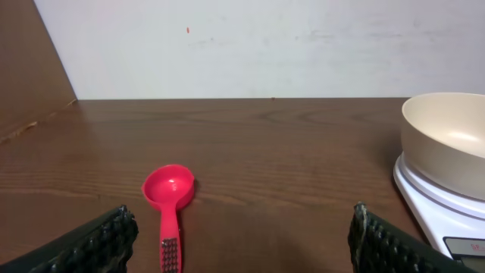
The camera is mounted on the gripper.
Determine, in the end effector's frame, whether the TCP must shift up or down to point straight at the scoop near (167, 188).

Down.

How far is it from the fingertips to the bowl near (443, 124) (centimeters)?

Approximately 38.2cm.

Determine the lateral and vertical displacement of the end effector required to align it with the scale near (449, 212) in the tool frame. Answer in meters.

0.222m right, then 0.118m down.

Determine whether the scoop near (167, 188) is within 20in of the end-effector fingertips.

Yes.

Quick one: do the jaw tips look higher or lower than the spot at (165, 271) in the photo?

Higher.

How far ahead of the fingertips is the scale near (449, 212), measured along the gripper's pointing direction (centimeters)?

Approximately 13.1cm.

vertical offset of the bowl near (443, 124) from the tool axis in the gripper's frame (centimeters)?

6.5cm down.

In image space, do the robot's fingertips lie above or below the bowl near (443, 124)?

Below.

